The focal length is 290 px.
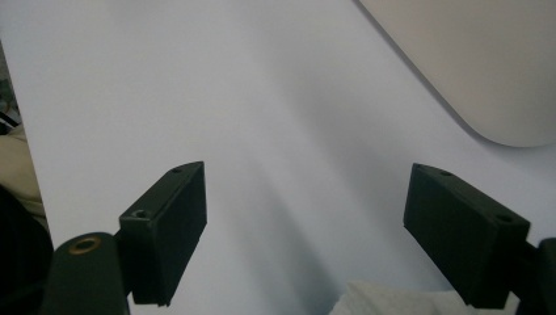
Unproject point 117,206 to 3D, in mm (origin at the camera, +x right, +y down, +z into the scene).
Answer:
(-105, 32, 185)

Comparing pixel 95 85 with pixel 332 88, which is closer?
pixel 332 88

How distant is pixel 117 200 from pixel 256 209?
94 mm

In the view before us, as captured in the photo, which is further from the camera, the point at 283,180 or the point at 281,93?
the point at 281,93

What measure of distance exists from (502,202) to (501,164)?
0.024 meters

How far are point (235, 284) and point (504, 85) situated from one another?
0.202m

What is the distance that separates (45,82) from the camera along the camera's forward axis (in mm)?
241

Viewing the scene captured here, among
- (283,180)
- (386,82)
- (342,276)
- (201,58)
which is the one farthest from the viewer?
(201,58)

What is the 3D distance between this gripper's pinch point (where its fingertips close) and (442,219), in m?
0.051

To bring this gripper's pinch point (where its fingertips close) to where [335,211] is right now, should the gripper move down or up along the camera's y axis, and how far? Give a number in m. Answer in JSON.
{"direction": "down", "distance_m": 0.025}

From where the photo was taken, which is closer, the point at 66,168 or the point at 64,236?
the point at 64,236

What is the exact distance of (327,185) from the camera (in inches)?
6.88

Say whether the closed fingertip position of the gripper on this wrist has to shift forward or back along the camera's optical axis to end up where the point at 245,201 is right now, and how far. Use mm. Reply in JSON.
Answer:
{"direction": "forward", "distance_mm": 64}

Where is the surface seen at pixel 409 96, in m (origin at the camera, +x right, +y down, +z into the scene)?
(0.090, -0.042, 0.195)

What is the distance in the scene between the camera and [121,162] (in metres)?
0.199

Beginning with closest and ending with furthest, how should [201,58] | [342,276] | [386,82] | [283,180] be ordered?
[342,276] → [283,180] → [386,82] → [201,58]

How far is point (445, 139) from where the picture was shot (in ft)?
0.586

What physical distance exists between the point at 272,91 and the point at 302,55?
3.9 cm

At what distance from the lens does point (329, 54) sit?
21.8 cm

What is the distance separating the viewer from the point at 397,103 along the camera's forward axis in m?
0.194

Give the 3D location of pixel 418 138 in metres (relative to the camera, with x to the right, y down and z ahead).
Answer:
(0.090, -0.012, 0.181)

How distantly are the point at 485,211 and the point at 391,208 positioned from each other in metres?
0.100

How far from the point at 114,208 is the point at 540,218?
0.823 feet

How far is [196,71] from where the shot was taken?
0.227 metres

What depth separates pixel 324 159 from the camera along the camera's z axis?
0.598ft

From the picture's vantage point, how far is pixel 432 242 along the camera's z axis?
8.5 centimetres

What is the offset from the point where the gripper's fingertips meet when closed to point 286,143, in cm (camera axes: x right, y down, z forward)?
(-0.3, -1.6, 7.8)
